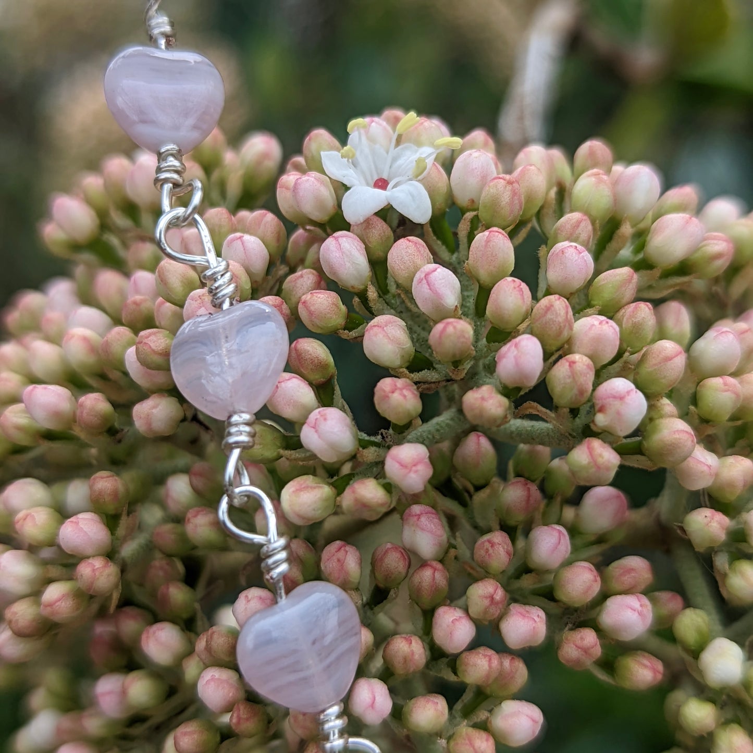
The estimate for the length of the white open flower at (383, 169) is 0.012 meters.
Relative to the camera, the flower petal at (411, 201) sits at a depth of 0.098 meters.
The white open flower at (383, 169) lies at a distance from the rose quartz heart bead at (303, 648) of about 0.042 meters.
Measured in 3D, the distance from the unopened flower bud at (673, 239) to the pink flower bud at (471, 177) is 0.018 meters.
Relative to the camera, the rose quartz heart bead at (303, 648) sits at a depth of 0.088 meters.
